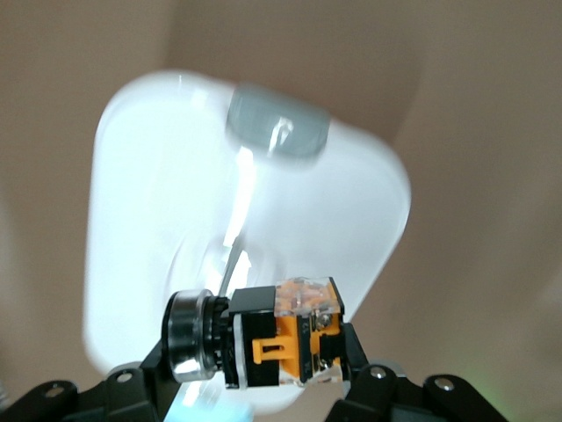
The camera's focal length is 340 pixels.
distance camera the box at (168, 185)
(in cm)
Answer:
~25 centimeters
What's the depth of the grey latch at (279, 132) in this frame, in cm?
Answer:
~22 centimeters
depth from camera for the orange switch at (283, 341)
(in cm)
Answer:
~12 centimeters
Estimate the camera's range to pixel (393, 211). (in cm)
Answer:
~26 centimeters
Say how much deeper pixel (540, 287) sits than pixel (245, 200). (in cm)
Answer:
~23 centimeters
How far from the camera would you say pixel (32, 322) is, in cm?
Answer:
~56 centimeters
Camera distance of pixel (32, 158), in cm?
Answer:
~41 centimeters
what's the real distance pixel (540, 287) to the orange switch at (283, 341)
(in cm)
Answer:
~53 centimeters
